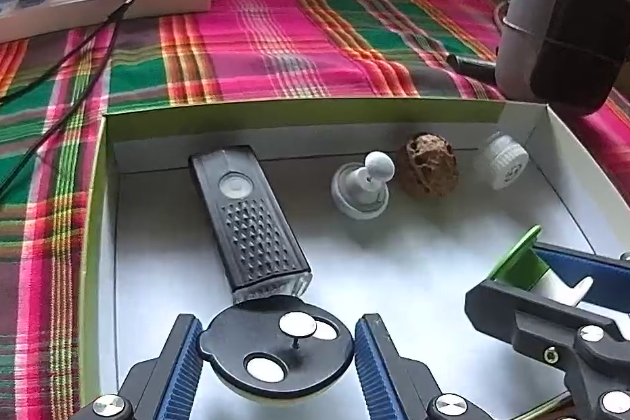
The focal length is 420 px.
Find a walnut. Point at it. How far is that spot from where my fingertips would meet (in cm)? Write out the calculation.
Where the fingertips would meet: pixel (277, 327), depth ≈ 13.1 cm
Walnut: pixel (426, 166), depth ≈ 17.5 cm
Ahead = object depth − fingertip depth = 17.5 − 13.1 = 4.4 cm
Right of the fingertips ≈ 6.6 cm
Down from the fingertips ≈ -5.8 cm
Distance = √(ahead² + right² + down²) = √(4.4² + 6.6² + (-5.8)²) = 9.8 cm
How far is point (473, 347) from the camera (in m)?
0.144
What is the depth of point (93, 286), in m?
0.116
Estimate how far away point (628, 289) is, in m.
0.108
